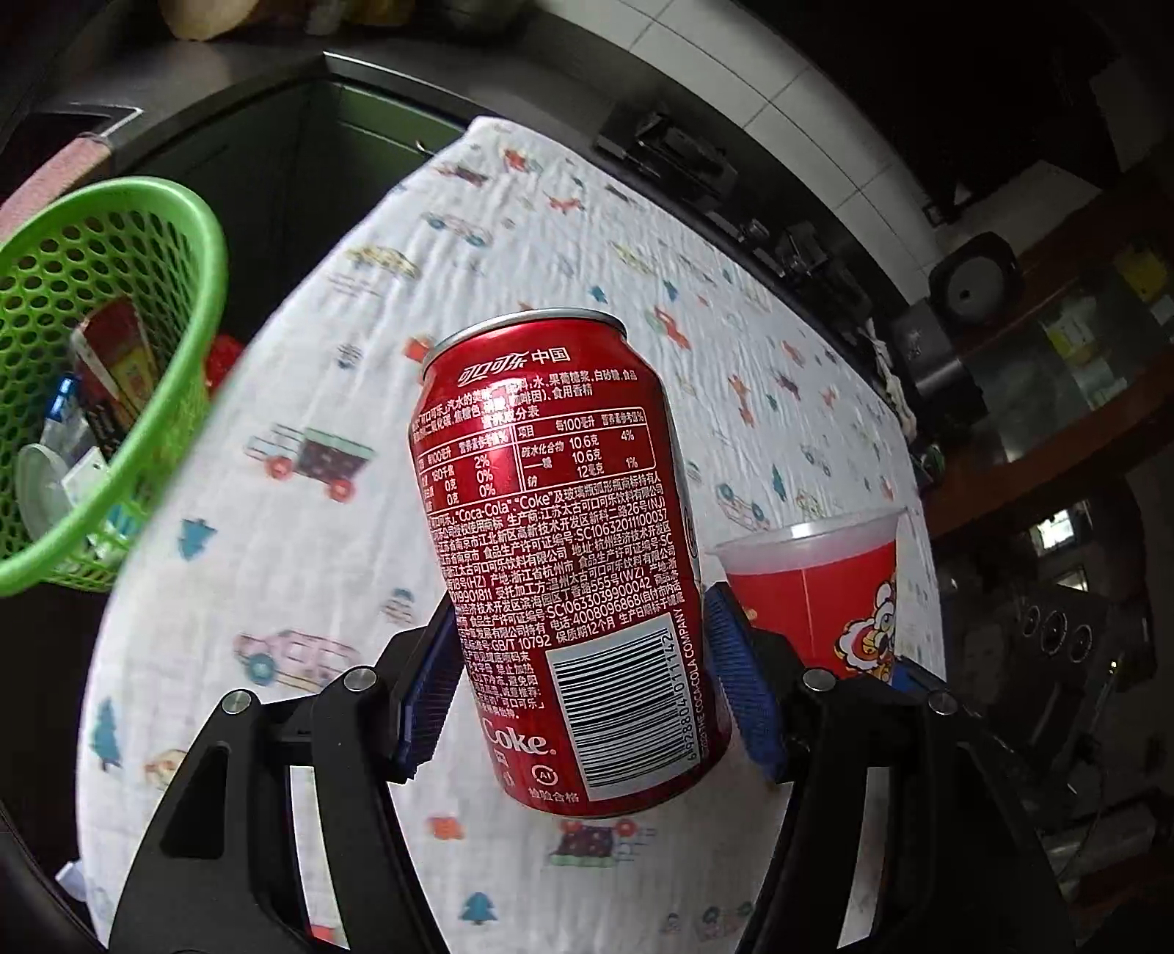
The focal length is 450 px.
(1) Width of the red aluminium Coca-Cola can please. Roughly is fine. Spell it out.
Solution: five centimetres
(2) What is the distance between the camera and the vehicle-printed white cloth? Roughly is fine. Spell it out.
Solution: eighteen centimetres
(3) what depth is the red aluminium Coca-Cola can at
Roughly is fine. Spell it out.
Solution: eight centimetres
